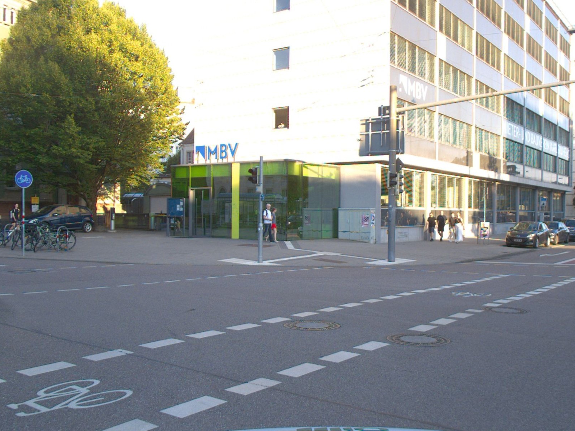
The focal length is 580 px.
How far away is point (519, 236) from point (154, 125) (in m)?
22.8

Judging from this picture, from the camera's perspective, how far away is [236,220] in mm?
30232

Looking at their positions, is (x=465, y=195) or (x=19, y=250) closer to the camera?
(x=19, y=250)

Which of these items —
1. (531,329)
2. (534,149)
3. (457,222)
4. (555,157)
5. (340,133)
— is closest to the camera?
(531,329)

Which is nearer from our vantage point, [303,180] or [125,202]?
[303,180]

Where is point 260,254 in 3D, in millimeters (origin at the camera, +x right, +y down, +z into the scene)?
(-942, 1297, 20063)

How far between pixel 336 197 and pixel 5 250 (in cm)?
1657

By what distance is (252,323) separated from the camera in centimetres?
823

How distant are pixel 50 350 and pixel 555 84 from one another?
57.3 ft

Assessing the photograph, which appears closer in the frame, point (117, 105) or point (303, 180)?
point (303, 180)

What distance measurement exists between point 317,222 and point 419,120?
8.66m

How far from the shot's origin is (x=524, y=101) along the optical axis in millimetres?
51879

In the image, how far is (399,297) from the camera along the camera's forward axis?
10.8 metres

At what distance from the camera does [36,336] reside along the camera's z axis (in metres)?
7.26

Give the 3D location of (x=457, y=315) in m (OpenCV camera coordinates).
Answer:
(2.63, 1.47, 8.86)

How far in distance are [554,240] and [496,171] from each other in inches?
356

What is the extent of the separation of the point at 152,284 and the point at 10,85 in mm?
24932

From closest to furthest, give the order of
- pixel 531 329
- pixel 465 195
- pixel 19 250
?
pixel 531 329 < pixel 19 250 < pixel 465 195

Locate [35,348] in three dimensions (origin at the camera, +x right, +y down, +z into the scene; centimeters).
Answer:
(-278, 141, 654)

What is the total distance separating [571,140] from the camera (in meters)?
68.1

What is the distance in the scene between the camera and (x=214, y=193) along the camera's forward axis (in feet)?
103

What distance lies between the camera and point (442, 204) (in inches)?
1510

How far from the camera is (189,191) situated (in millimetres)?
32161
